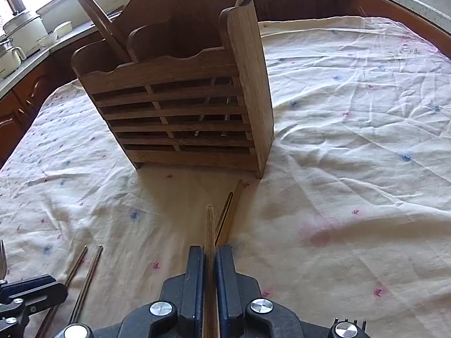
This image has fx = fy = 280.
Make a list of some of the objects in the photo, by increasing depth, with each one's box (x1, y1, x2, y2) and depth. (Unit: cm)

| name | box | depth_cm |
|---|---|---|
| white cooking pot | [3, 9, 39, 34] | 122.7 |
| white rice cooker | [3, 10, 48, 57] | 126.0 |

